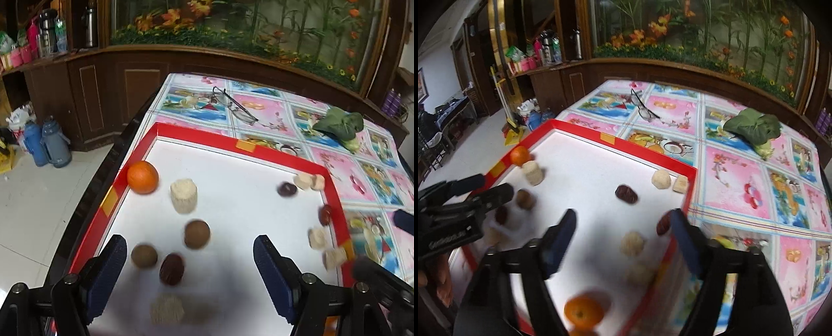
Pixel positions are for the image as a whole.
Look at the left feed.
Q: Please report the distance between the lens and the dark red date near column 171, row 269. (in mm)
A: 134
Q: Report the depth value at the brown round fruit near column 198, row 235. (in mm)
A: 156
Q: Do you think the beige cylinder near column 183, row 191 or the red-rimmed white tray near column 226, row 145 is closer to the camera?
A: beige cylinder
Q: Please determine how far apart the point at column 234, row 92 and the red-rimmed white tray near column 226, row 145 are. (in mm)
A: 226
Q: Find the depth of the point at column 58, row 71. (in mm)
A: 831
